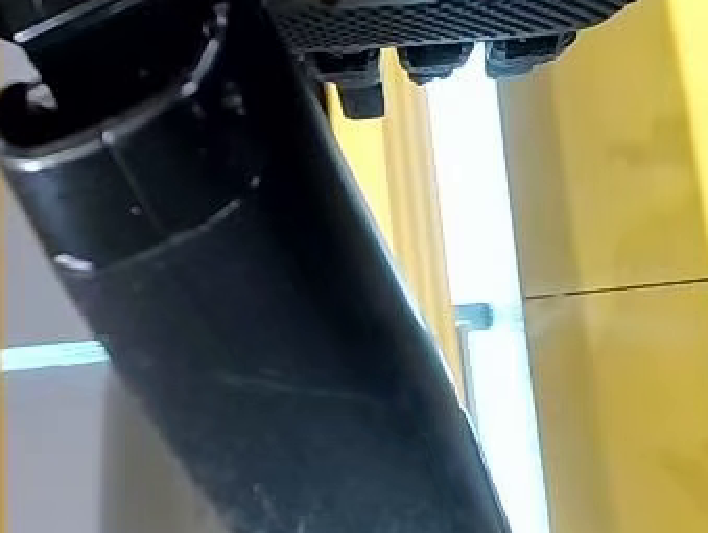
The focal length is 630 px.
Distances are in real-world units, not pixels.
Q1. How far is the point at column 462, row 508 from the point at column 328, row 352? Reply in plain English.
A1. The distance separating the point at column 462, row 508 and the point at column 328, row 352 is roughly 3.6 cm.

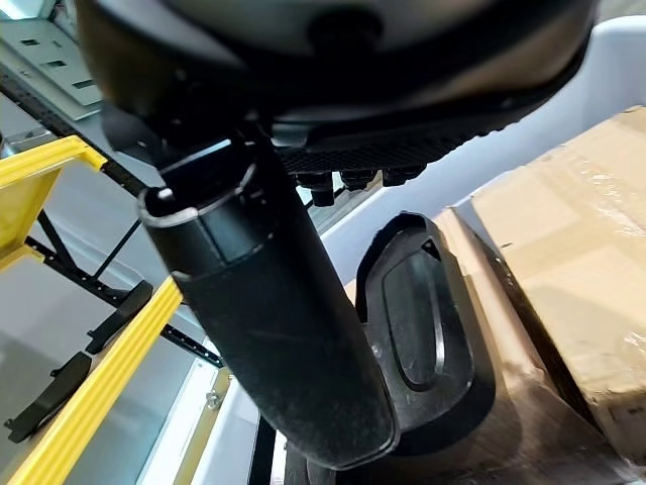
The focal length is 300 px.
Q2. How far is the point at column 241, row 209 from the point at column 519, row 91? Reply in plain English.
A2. The distance separating the point at column 241, row 209 and the point at column 519, row 91 is roughly 5.5 cm.

